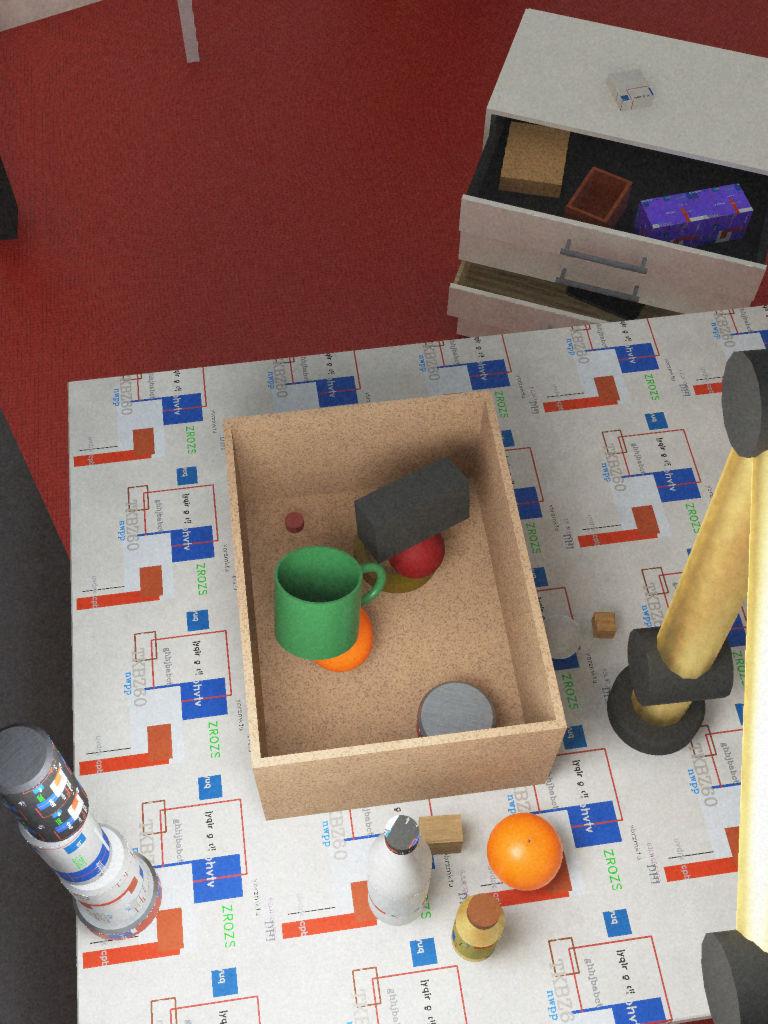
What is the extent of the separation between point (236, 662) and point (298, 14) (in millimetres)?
2381

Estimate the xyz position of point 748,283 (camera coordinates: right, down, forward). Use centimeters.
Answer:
(65.4, -41.0, 216.8)

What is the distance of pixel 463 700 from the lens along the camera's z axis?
1303mm

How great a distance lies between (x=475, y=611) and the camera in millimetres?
1396

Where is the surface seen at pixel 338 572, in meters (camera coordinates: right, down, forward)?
(-0.048, 0.064, 1.283)

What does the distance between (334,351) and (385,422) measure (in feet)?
4.296

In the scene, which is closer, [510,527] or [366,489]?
[510,527]

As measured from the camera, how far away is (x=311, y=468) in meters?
1.422

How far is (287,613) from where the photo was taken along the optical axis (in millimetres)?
1222

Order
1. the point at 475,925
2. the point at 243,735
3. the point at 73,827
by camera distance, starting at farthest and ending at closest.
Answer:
the point at 243,735 > the point at 475,925 > the point at 73,827

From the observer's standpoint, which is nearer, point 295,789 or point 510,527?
point 295,789

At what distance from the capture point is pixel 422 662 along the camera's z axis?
1.363 m

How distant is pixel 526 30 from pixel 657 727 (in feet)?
5.424

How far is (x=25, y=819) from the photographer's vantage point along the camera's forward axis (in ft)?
2.990

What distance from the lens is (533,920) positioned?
1223 mm

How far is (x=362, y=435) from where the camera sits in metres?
1.378

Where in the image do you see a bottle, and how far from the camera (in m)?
(477, 927), 1.106 m

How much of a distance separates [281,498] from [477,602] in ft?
0.892
